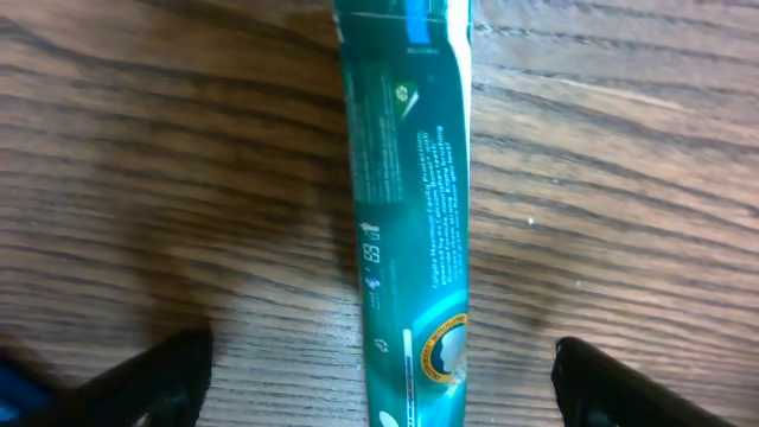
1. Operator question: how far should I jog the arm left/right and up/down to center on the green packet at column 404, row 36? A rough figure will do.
right 0 cm / up 7 cm
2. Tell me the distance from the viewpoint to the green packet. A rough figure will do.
6 cm
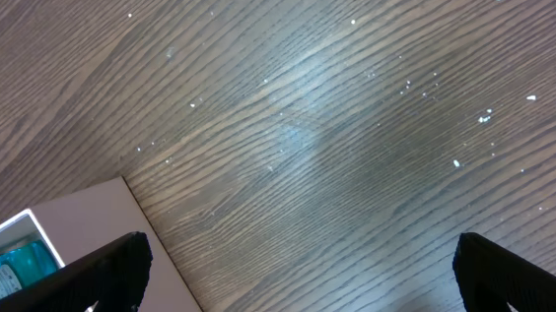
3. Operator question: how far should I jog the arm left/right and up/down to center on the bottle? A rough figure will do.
left 29 cm / down 19 cm
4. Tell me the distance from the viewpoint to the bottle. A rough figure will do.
34 cm
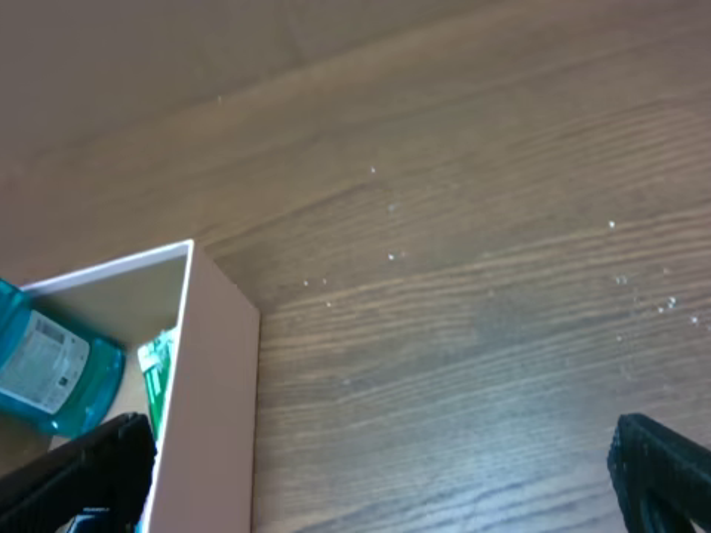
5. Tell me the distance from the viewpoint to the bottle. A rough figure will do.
31 cm
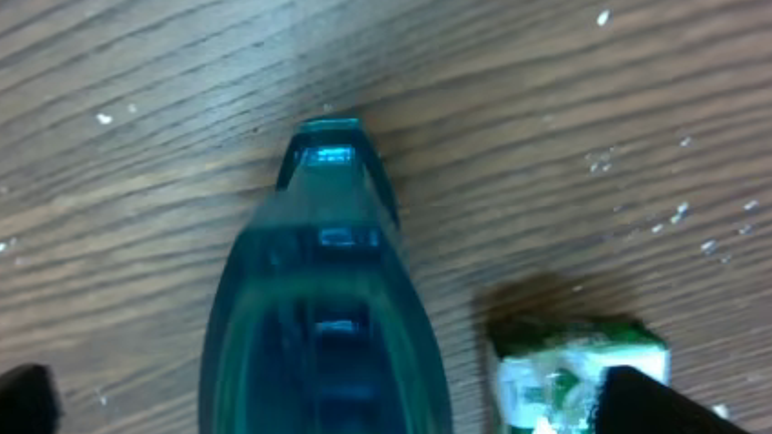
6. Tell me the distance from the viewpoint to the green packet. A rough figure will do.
19 cm
